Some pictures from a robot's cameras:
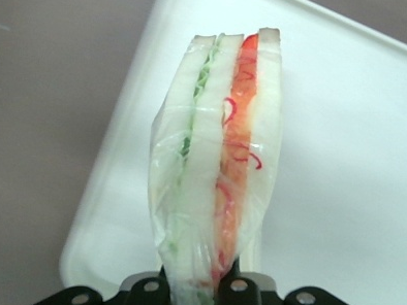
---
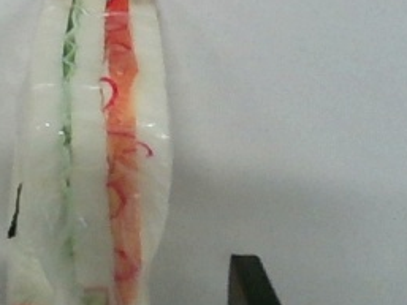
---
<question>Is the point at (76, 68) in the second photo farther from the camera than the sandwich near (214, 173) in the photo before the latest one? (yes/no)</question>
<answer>Yes</answer>
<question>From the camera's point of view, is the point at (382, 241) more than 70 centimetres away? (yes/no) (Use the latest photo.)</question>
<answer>No</answer>
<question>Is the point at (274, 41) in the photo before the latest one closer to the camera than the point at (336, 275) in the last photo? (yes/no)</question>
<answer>Yes</answer>
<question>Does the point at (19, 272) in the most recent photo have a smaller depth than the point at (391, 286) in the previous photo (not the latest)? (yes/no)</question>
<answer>Yes</answer>
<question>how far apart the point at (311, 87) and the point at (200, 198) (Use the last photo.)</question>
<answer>7 centimetres</answer>
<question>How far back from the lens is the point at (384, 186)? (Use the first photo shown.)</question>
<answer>29 centimetres</answer>
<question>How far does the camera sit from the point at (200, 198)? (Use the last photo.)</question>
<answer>29 centimetres</answer>
